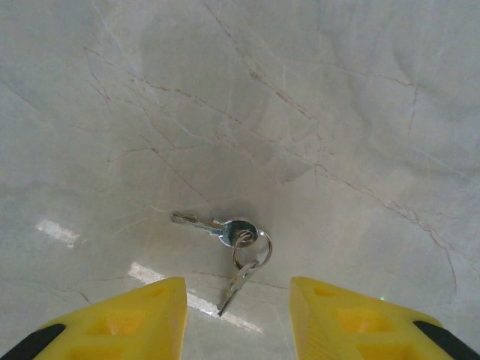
Input: Hey, is the small silver key @ (229,232) more than 0.01 m away from the gripper's fingertips if you measure in a straight line?
Output: yes
Input: In camera-relative terms, what left/right, up/down and forward/back movement carries the thin key @ (245,273) to the position of the small silver key @ (229,232)?
Output: left 0.006 m, then up 0.017 m, then back 0.008 m
